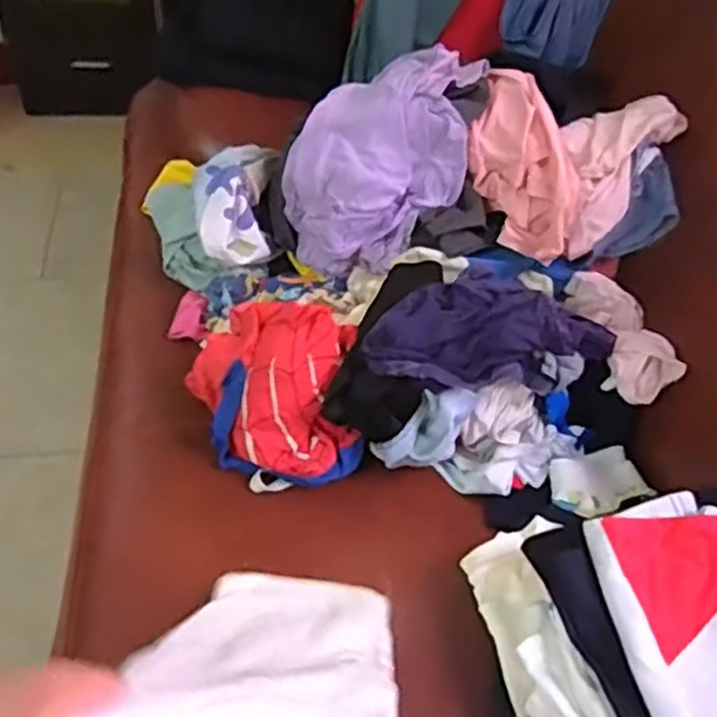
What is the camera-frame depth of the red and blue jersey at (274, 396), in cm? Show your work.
Opposite edges: (274, 300), (274, 491)
True span across the line of sight: about 18.7 cm
Span in the image = 491 - 300 = 191 px
Focal length: about 750 px
Distance from the camera = focal length * true span / span in the image = 750 * 18.7 / 191 = 73.4 cm
